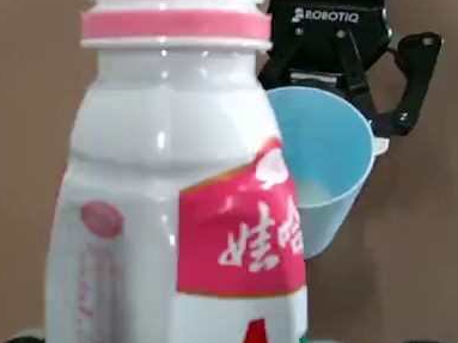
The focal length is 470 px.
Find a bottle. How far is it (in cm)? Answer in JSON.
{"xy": [176, 296], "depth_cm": 8.5}
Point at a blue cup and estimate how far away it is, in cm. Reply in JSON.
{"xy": [327, 135], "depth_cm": 26.6}
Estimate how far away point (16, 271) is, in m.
0.296
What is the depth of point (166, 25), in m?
0.086
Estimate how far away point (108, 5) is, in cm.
9.3
